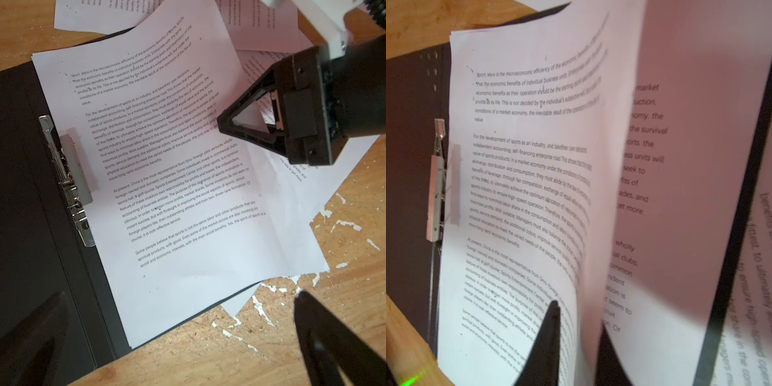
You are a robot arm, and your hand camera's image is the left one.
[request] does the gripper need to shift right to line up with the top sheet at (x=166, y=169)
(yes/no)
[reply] No
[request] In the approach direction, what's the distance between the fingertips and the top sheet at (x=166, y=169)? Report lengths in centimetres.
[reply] 17.0 cm
